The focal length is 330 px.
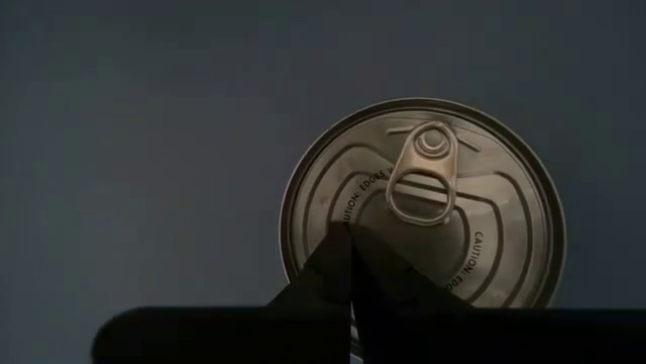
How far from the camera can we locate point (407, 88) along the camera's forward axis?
5.07 inches

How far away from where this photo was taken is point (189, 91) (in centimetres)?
14.7

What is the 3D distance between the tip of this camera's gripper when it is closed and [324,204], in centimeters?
2.0

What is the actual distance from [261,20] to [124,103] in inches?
3.00

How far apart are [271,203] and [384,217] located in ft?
0.166

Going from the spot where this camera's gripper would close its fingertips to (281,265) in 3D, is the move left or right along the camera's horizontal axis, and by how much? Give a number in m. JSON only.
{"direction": "left", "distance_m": 0.029}

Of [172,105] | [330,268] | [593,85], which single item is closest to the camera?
[330,268]

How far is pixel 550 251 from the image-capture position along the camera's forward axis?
11.4cm

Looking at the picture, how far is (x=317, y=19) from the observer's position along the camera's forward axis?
0.135 meters

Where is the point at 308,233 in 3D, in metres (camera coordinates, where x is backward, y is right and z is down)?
(-0.121, -0.006, 0.018)

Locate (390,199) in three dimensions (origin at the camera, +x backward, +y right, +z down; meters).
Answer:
(-0.118, 0.023, 0.005)

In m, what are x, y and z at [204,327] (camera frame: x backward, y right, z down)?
(-0.035, -0.013, 0.015)

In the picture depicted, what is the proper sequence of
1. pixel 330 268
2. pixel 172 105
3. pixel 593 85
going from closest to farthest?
pixel 330 268
pixel 593 85
pixel 172 105

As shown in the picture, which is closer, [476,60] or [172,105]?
[476,60]

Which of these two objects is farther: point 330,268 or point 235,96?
point 235,96

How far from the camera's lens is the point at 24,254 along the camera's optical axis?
168 mm

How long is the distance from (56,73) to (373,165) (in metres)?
0.164

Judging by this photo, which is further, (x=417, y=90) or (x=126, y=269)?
(x=126, y=269)

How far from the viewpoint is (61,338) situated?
16.5 cm

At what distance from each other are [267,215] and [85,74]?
11.5 cm

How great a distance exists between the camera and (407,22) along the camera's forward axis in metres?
0.128

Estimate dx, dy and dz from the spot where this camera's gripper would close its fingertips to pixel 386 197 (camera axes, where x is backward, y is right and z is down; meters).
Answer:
(-0.008, 0.012, -0.014)

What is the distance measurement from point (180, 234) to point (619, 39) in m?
0.189

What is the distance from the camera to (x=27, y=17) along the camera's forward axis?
163mm

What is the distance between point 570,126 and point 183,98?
15.8 centimetres

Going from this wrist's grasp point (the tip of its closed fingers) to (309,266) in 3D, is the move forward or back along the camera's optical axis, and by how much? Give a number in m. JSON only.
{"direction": "back", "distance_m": 0.035}

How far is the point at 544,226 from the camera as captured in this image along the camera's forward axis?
0.115 metres
